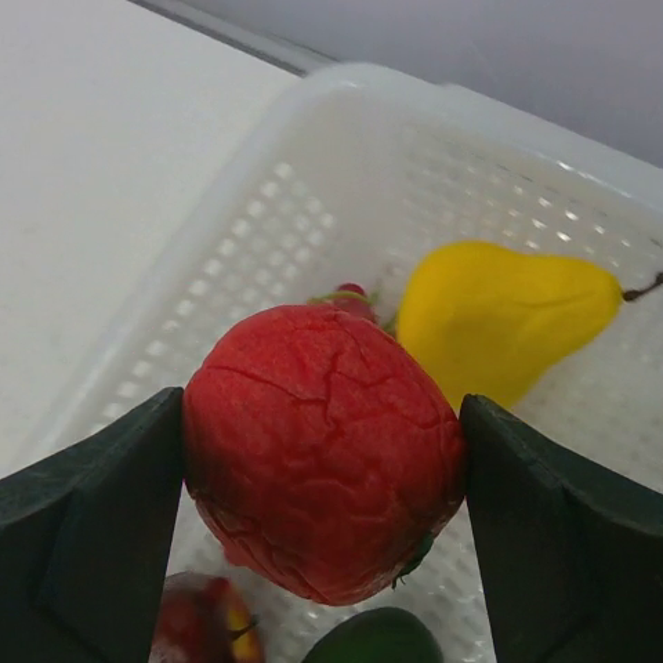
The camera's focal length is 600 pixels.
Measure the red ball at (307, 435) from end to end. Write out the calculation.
True span ~ 6.4 cm
Edges: (235, 326), (401, 576)
Span in pixels = sqrt((401 - 235)**2 + (576 - 326)**2) = 300 px
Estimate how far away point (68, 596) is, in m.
0.078
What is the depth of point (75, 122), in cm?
42.0
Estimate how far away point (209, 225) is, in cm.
24.8
